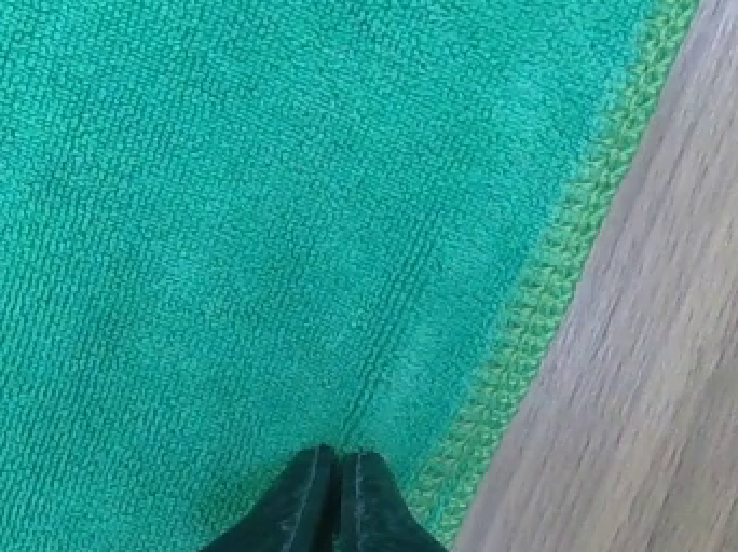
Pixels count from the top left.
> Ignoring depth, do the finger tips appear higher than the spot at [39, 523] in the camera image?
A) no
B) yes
B) yes
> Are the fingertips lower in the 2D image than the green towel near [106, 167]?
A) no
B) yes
B) yes
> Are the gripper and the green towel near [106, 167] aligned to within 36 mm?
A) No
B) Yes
A) No
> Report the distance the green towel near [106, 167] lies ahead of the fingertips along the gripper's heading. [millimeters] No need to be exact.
24 mm.
